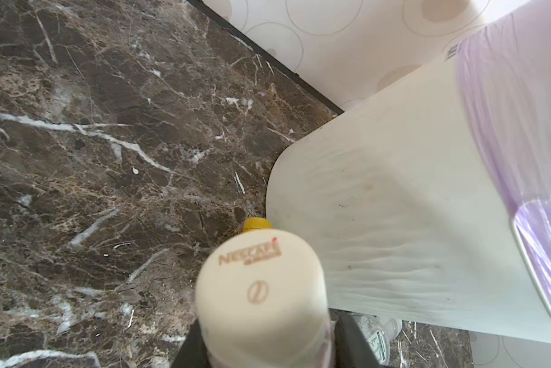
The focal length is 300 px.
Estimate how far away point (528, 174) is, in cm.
17.3
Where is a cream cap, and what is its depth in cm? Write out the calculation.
Position in the image: (262, 291)
Endpoints: (199, 319), (325, 296)
Size in pixels = √((325 − 199)² + (319 − 296)²) = 128 px
Real size ≈ 2.9 cm
Depth = focal length × real size ÷ size in pixels = 300 × 2.9 ÷ 128 = 6.8 cm
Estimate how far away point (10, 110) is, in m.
0.237
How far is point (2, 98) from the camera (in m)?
0.236
